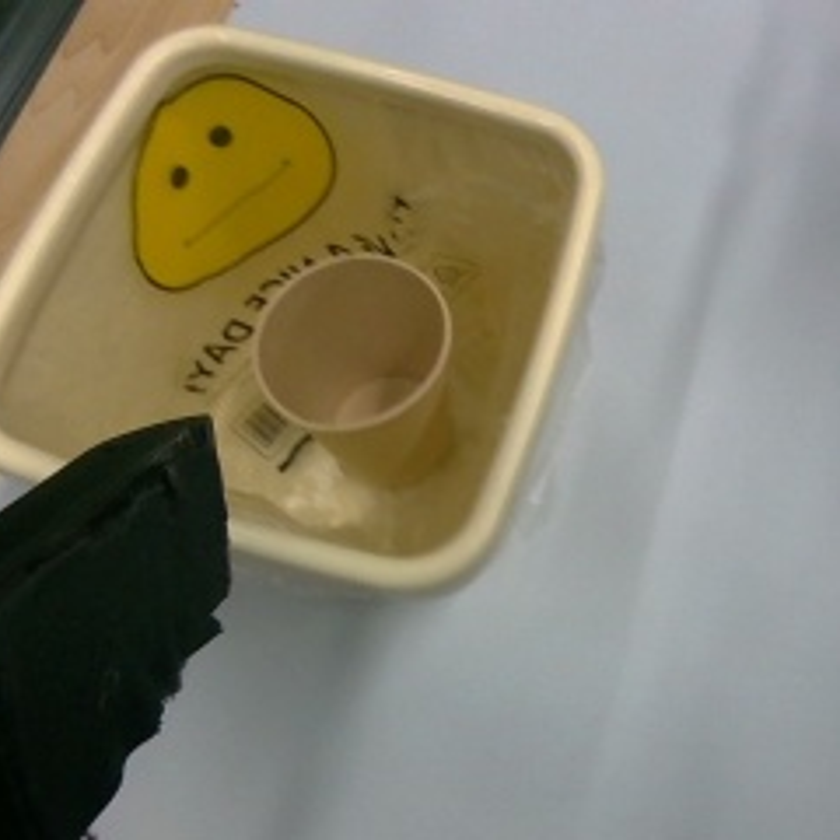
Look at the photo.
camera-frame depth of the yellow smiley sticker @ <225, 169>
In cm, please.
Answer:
28.0 cm.
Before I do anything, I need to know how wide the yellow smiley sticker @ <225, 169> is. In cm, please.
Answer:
7.1 cm.
